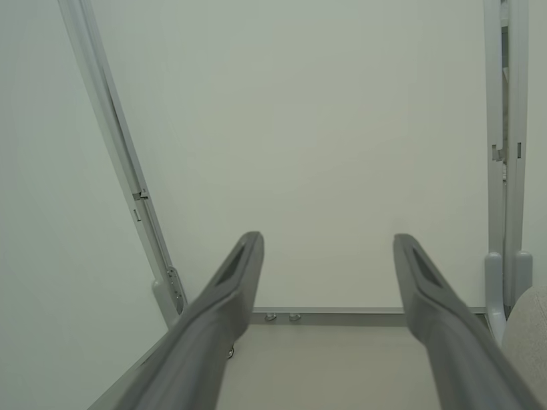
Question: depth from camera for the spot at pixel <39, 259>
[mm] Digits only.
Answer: 719

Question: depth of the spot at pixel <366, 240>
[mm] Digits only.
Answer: 843

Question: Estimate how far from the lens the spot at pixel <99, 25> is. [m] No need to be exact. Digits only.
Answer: 0.92

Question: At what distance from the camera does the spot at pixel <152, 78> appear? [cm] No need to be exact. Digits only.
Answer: 92

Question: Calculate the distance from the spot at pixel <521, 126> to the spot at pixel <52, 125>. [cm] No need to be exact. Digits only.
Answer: 103

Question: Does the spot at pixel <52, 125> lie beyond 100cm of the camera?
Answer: Nope.

